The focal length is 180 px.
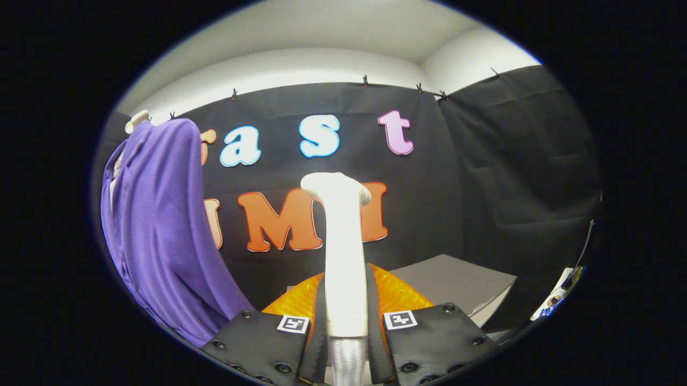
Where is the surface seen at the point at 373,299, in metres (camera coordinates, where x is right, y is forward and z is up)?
(0.014, 0.085, -0.066)

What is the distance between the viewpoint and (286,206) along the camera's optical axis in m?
0.729

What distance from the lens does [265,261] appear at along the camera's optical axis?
0.707 m

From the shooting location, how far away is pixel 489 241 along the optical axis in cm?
74.7

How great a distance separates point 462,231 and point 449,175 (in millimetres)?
393

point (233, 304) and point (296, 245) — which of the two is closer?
point (233, 304)

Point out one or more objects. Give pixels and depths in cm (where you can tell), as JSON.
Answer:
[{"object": "hanger", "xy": [137, 121]}, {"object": "steamer", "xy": [341, 251], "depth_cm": 11.8}, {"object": "purple garment", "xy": [161, 230]}]

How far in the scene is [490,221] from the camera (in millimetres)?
752

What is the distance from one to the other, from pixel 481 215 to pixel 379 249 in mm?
639

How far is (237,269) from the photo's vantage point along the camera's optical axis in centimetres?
67.8

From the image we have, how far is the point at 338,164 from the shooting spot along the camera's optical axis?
76.7 centimetres

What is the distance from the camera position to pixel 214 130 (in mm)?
669

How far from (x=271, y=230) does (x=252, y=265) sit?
23.7 cm

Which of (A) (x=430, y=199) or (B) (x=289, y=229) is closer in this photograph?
(B) (x=289, y=229)

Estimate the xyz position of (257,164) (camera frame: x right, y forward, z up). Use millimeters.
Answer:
(-411, 709, 182)

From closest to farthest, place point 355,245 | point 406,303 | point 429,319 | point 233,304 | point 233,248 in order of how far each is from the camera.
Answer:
point 429,319, point 406,303, point 355,245, point 233,304, point 233,248

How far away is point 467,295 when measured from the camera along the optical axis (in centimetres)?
27.2

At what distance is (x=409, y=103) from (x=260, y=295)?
57.51 inches
